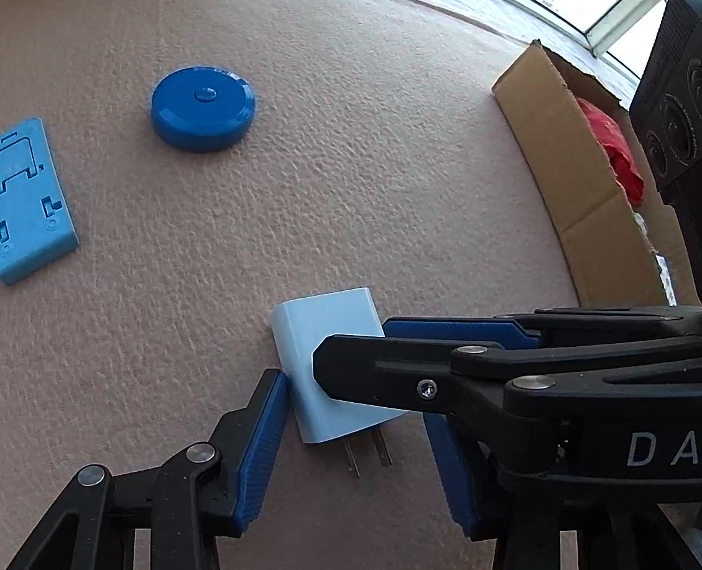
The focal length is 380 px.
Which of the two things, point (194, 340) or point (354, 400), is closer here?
point (354, 400)

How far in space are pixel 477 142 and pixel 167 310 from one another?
0.222m

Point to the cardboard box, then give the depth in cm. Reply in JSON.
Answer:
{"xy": [559, 154], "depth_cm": 23.0}

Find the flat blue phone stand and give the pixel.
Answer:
(23, 201)

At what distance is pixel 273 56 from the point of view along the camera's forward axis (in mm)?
198

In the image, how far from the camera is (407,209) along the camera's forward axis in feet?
0.622

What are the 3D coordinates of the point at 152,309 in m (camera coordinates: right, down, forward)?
(-0.070, 0.009, 0.123)

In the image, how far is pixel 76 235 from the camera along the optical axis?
0.372 ft

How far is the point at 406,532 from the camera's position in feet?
0.415

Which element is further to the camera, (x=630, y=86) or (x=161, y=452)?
(x=630, y=86)

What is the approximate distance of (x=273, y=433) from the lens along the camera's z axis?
0.307ft

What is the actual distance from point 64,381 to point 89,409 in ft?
0.043

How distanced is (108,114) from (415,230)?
16.2 cm

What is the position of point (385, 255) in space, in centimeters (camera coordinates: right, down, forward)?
(1.5, -1.3, 17.2)

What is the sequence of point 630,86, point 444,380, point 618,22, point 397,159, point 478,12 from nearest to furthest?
1. point 444,380
2. point 397,159
3. point 478,12
4. point 618,22
5. point 630,86

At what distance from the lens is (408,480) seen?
0.136m

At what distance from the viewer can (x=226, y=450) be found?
2.96 inches

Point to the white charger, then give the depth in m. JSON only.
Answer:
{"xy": [325, 317], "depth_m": 0.123}

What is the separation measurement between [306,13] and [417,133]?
134 millimetres

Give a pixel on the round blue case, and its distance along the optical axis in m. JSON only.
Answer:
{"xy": [203, 107], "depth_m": 0.147}

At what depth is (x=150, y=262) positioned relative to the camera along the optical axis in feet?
0.421

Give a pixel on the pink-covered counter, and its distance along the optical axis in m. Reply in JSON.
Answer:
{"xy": [354, 135], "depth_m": 0.196}
